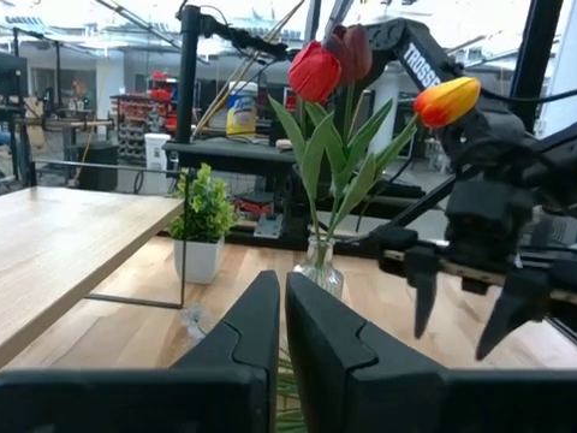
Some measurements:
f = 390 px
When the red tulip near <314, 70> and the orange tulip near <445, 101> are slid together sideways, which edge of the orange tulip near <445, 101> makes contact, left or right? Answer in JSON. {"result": "left"}
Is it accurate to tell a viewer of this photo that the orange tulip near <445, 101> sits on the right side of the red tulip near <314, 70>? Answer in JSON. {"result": "yes"}
